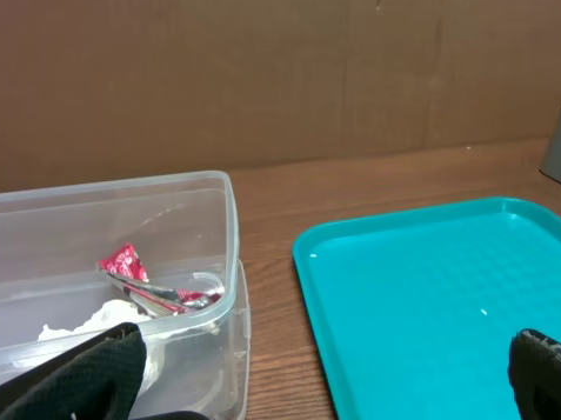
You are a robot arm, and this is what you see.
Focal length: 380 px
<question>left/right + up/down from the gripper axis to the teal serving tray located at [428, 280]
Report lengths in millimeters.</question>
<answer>right by 95 mm and down by 149 mm</answer>
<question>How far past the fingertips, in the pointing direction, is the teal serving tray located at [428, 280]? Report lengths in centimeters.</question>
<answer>22.7 cm</answer>
